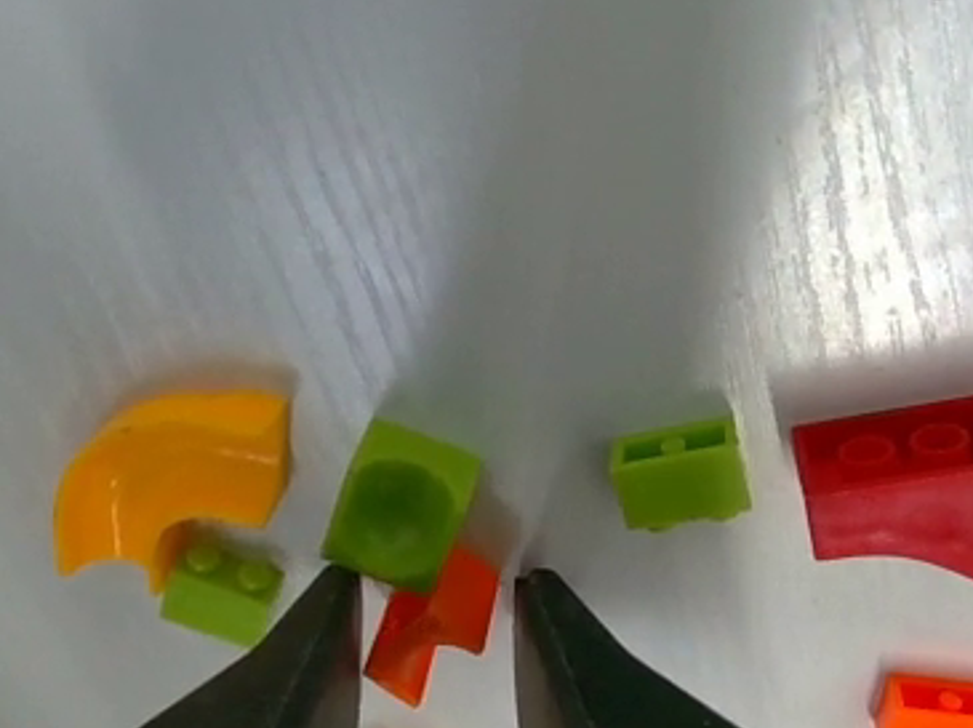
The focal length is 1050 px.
width of the green brick at 683,473?
=> 16 millimeters
Tell me the distance from the camera to the orange curved lego at 190,454.
=> 141 millimeters
Tell me how far into the scene the green brick at 683,473 sits, measured from the camera.
=> 129 millimeters
